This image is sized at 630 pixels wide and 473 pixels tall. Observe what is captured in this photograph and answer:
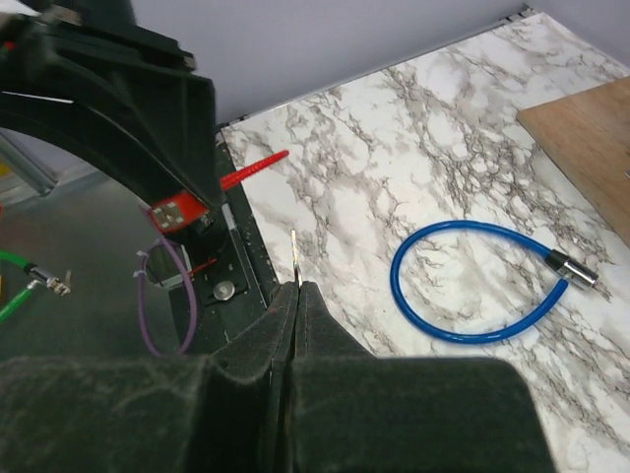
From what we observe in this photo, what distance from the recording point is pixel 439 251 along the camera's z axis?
54.4 cm

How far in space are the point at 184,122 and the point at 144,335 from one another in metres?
0.393

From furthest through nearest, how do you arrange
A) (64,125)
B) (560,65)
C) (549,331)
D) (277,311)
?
(560,65)
(549,331)
(64,125)
(277,311)

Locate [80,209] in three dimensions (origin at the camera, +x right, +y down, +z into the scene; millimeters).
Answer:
(-410, -50, 662)

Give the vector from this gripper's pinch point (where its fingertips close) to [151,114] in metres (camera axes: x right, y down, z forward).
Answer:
(-0.086, -0.088, 0.064)

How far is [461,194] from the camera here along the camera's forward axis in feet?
1.930

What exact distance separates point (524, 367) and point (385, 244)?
0.757 ft

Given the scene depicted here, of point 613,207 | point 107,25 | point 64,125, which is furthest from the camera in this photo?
point 613,207

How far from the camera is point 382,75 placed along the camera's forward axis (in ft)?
2.458

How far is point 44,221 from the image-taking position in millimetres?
658

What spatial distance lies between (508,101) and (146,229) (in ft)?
2.150

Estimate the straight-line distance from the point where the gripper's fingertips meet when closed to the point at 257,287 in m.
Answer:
0.415

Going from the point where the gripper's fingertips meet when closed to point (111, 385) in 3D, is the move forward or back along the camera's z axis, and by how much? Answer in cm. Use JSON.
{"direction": "back", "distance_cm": 11.6}

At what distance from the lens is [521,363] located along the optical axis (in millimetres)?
457

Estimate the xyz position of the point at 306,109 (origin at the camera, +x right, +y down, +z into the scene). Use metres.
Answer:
(-0.021, -0.241, 0.725)

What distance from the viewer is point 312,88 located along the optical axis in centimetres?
79.3

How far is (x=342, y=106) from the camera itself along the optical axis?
717mm

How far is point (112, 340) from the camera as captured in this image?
53.2 cm

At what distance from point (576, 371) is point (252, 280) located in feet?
1.384

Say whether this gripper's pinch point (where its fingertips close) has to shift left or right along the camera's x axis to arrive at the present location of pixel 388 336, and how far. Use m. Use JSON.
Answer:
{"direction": "right", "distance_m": 0.096}

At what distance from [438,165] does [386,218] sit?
0.133m

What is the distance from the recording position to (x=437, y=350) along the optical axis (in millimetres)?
476

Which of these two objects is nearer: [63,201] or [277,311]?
[277,311]

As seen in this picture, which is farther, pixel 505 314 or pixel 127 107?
pixel 505 314

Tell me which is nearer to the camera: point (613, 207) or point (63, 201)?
point (613, 207)

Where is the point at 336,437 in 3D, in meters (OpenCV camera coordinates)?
(0.001, 0.015, 0.030)

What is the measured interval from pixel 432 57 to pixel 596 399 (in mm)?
637
